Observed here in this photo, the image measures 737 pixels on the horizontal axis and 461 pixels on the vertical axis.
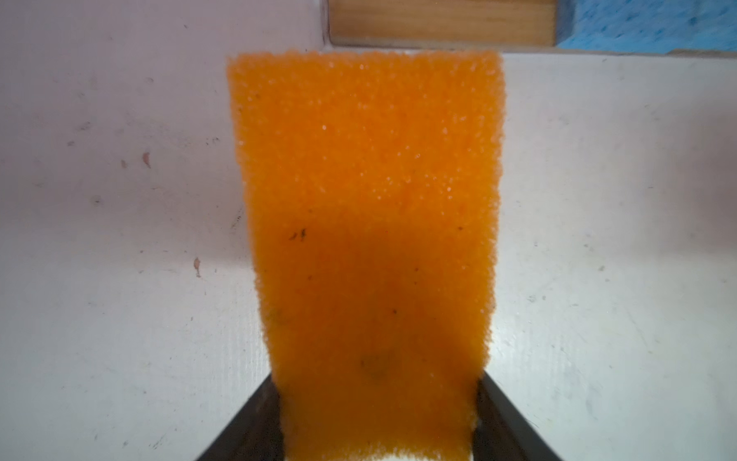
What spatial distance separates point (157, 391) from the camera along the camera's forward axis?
0.177m

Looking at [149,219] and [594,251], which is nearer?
[149,219]

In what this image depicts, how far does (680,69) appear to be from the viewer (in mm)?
181

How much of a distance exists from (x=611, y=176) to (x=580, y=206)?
3.0 centimetres

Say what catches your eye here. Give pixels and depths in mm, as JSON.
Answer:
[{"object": "orange sponge", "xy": [368, 217], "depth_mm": 71}]

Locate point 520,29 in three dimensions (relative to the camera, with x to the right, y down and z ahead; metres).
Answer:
(0.091, -0.112, 0.158)

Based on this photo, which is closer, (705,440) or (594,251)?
(594,251)

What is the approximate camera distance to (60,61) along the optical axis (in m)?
0.154

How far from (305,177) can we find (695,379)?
12.75 inches

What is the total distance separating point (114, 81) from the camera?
0.157 metres

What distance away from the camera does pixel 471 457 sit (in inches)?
3.30

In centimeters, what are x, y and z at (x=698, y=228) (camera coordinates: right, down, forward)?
(24.3, -0.1, 19.5)

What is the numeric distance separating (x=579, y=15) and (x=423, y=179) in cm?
16.1

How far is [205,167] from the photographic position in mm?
165

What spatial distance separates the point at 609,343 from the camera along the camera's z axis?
19.9 centimetres

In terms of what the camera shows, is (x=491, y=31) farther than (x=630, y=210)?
No

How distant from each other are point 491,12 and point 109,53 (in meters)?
0.217

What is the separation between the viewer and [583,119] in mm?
180
